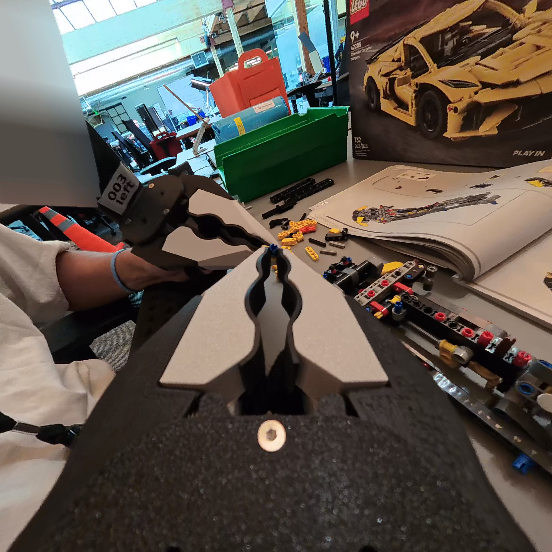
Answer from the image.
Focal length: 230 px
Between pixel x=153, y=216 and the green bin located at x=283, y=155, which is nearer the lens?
pixel x=153, y=216
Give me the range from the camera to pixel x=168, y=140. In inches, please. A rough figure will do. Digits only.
107
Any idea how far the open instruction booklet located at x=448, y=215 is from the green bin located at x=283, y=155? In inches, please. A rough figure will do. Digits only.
14
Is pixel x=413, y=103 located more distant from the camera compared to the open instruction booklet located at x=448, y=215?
Yes
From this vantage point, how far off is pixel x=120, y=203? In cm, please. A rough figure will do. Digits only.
21
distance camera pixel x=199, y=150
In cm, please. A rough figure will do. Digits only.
136
